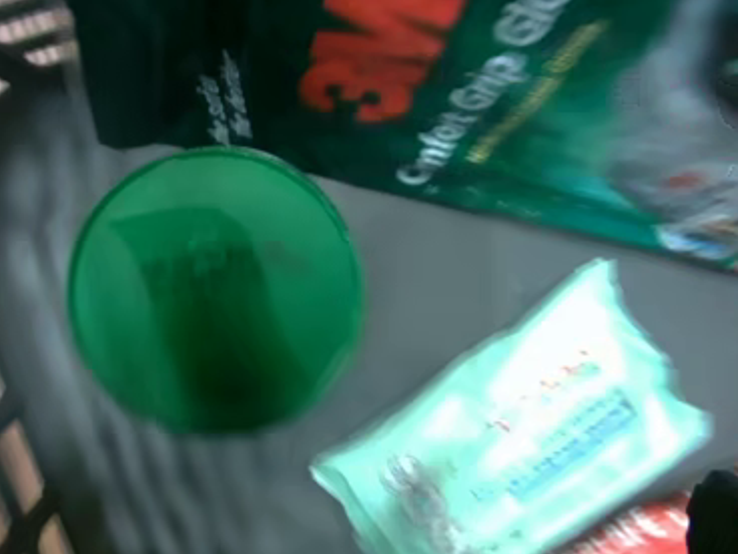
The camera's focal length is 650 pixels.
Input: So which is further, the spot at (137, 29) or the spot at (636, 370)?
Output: the spot at (636, 370)
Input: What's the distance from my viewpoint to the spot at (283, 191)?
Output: 14 centimeters
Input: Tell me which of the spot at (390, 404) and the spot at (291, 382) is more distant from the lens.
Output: the spot at (390, 404)
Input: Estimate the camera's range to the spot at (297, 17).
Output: 15 centimeters
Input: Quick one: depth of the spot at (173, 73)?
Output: 17 centimeters
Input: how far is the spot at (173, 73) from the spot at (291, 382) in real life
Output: 9 centimeters
